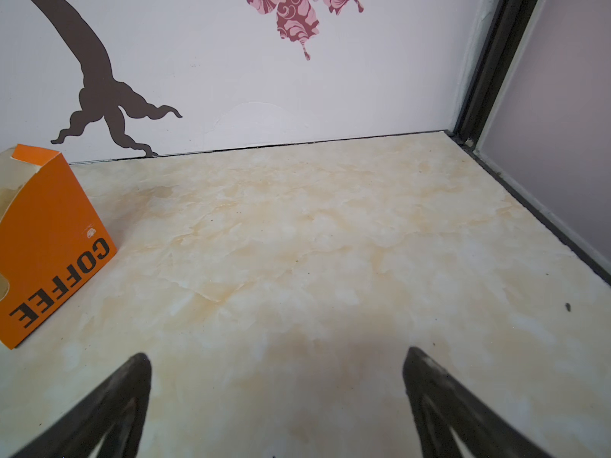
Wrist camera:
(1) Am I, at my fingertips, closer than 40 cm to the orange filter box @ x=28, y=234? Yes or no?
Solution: Yes.
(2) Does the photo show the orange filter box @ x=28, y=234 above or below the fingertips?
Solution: Above.
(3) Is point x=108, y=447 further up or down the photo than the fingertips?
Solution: Down.
